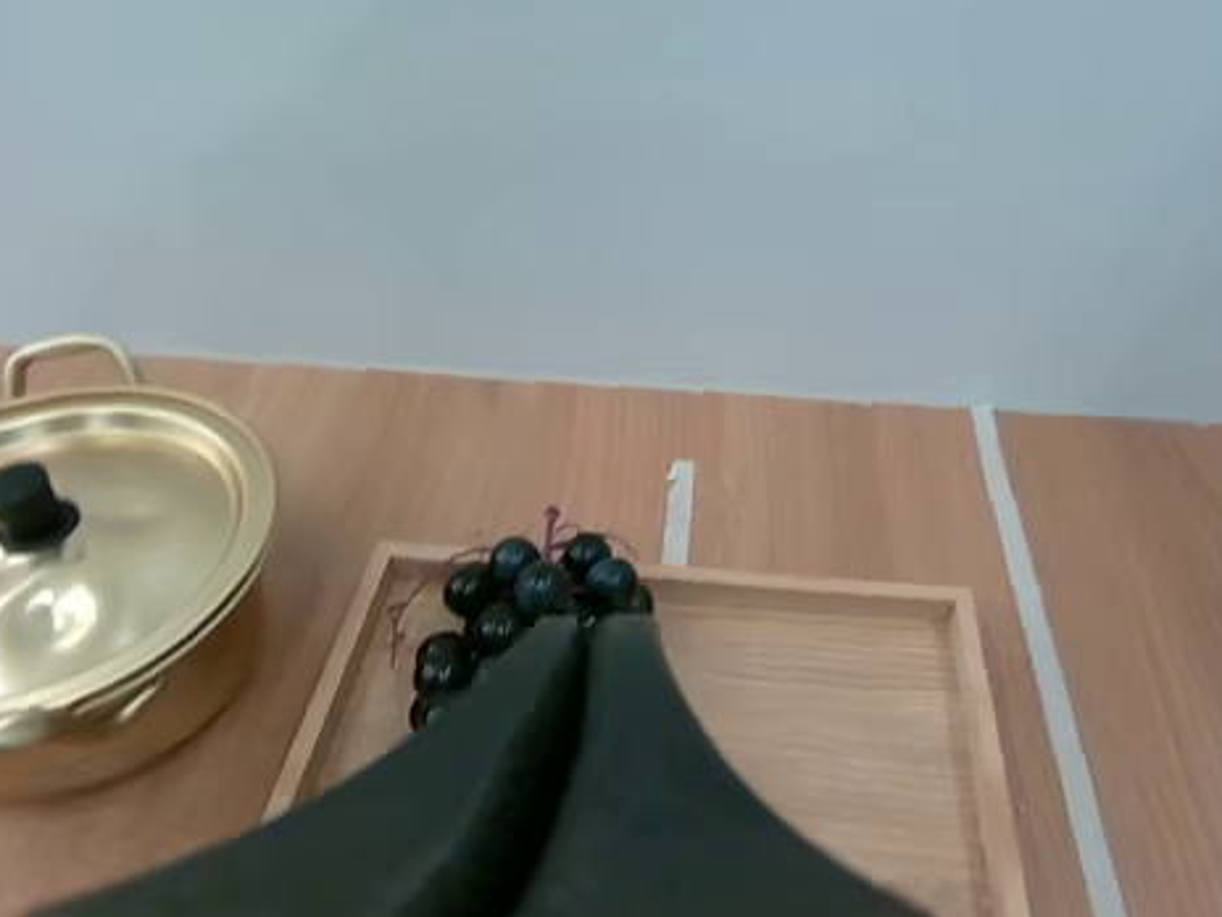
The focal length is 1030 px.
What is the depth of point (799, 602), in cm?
43.9
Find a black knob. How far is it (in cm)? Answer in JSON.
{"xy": [27, 501], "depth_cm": 35.5}
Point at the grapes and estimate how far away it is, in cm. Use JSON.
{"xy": [522, 586], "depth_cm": 37.6}
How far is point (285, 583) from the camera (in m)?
0.453
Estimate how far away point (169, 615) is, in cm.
35.2
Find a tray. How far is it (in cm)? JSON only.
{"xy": [836, 720], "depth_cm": 40.4}
